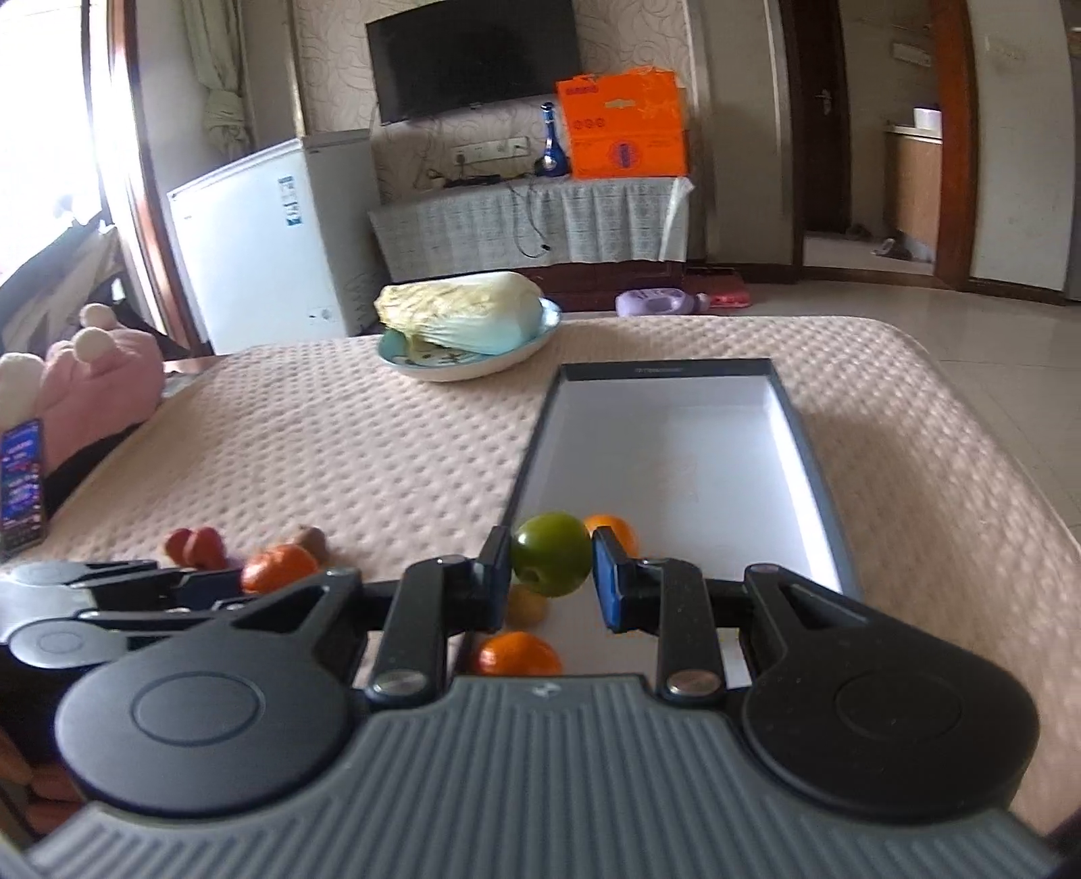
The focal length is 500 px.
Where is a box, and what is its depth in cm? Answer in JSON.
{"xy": [625, 120], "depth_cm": 147.2}
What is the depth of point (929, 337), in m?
1.545
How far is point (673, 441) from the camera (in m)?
0.360
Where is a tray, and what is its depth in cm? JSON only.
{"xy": [692, 449], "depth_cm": 34.9}
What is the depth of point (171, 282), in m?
1.867
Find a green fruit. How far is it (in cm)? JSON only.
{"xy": [549, 550], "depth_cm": 13.0}
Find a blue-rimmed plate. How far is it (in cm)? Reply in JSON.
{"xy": [467, 367], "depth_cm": 46.4}
